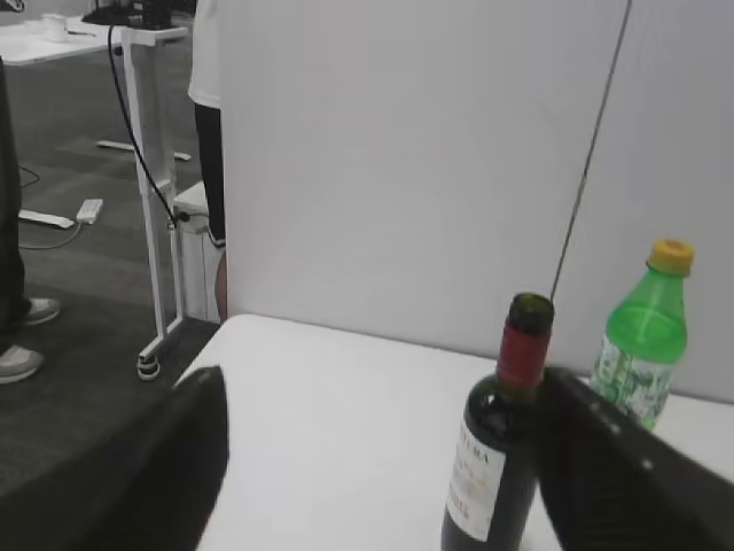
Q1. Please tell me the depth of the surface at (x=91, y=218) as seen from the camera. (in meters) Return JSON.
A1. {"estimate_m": 2.359}

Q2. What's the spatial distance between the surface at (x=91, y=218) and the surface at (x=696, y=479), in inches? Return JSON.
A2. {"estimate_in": 101.9}

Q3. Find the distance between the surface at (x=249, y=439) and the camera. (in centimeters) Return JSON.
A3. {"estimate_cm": 53.7}

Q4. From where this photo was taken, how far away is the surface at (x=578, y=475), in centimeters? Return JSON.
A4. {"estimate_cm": 9.6}

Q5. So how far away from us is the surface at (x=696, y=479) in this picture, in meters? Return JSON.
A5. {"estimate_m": 0.076}

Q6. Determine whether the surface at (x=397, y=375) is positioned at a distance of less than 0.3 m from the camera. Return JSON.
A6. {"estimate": false}

